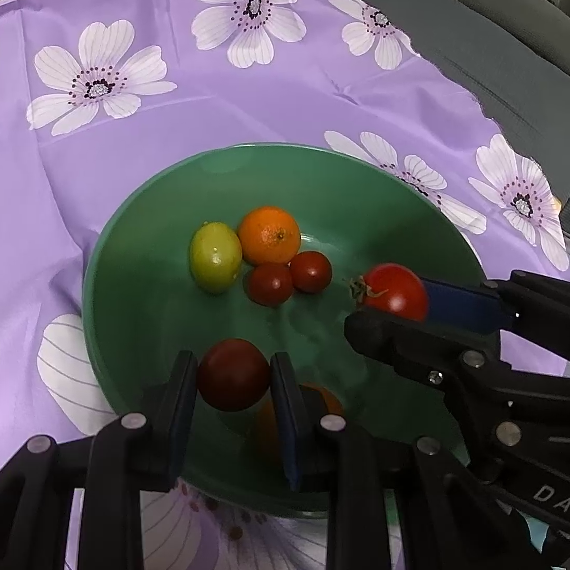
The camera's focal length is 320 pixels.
**Tell me how far into the scene the green fruit at (214, 245) sits, measured from the camera. Give it in inches.**
Estimated at 7.9 inches.

**What is the true 3D distance from the dark red tomato at (232, 376) to the green bowl at (145, 310) (inches)?**
~3.4 inches

**which one is more distant the dark red tomato at (232, 376) or the green bowl at (145, 310)**
The farther one is the green bowl.

